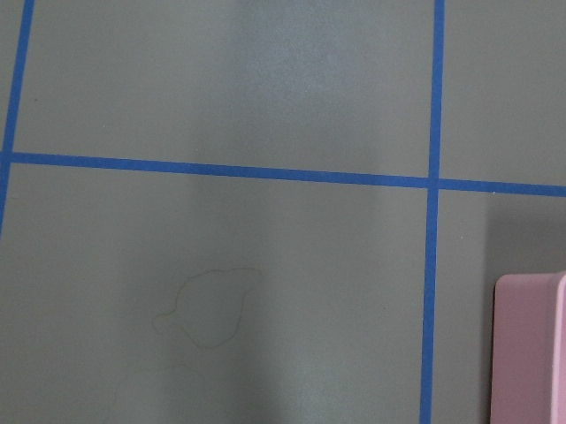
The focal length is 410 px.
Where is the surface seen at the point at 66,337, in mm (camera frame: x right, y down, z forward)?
(-200, 117, 375)

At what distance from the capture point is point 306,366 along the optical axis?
0.374m

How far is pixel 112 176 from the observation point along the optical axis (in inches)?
15.33

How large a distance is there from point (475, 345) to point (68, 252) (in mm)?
388

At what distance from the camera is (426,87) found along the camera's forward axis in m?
0.400

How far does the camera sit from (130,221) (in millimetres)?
386

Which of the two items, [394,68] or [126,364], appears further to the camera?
[394,68]

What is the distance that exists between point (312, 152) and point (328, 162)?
0.060 ft

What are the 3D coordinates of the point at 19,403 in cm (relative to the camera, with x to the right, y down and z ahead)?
(-24.0, 17.5, 36.9)

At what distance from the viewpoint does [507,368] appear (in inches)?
13.49

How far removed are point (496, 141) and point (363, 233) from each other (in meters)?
0.158

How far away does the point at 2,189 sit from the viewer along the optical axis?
0.387 m

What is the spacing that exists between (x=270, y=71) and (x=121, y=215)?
0.199 metres

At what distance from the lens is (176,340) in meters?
0.376

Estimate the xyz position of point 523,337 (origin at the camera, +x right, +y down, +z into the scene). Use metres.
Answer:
(0.189, 0.101, 0.322)

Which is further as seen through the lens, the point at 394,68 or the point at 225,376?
the point at 394,68

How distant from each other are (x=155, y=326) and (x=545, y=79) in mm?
445

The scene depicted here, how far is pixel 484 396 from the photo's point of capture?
0.373 meters

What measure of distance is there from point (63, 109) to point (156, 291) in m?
0.198

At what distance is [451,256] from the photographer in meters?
0.384
